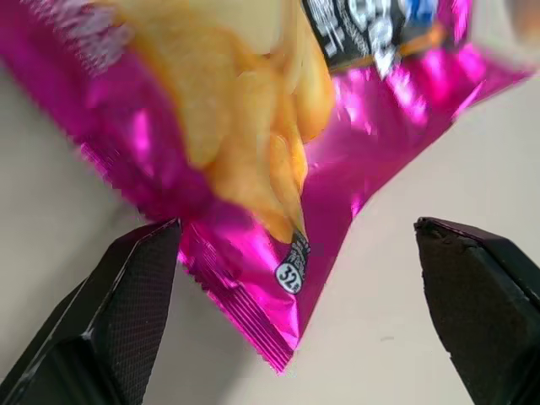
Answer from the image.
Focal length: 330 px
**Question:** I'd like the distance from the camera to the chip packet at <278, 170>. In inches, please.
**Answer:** The depth is 4.0 in.

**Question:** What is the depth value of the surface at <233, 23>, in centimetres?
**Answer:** 9.6 cm or so.

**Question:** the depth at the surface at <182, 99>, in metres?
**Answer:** Estimated at 0.092 m.

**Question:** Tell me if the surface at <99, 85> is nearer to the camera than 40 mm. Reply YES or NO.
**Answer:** NO

